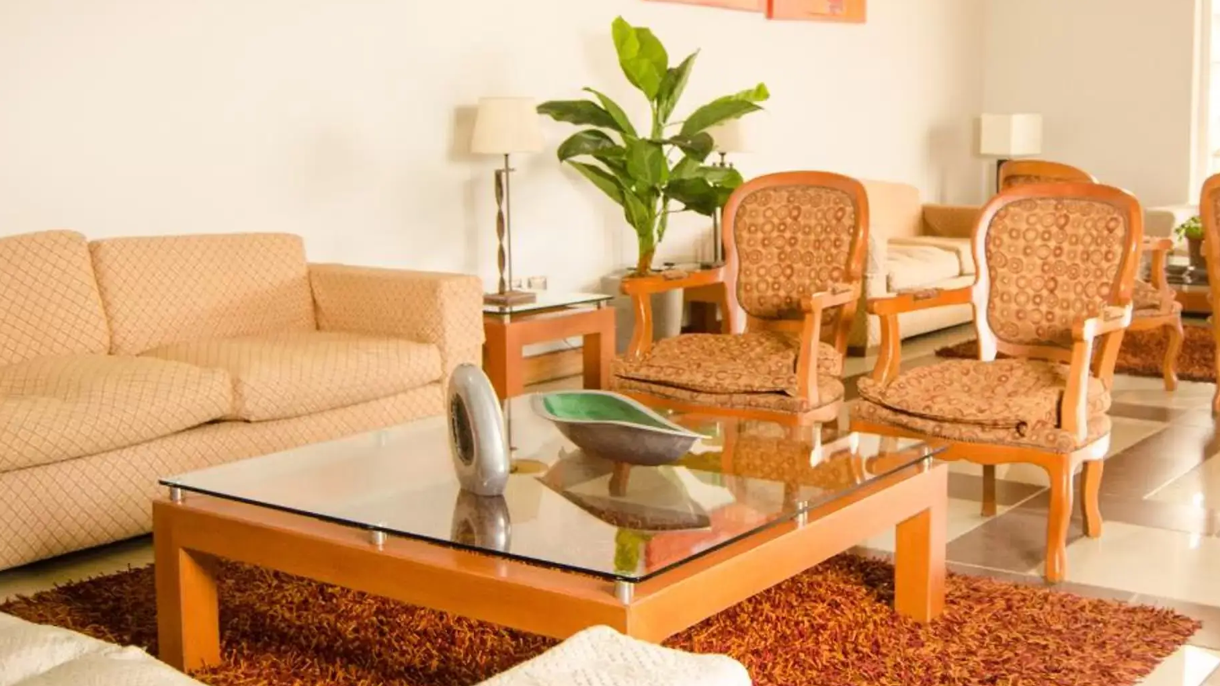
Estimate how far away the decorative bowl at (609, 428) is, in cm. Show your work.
Edges: (536, 398), (692, 450)
Physical span ≈ 37.8 cm
Apparent span = sqrt((692 - 536)^2 + (450 - 398)^2) = 164 px
Focal length ≈ 1530 px
Distance = focal length * physical span / apparent span = 1530 * 37.8 / 164 = 352.6 cm
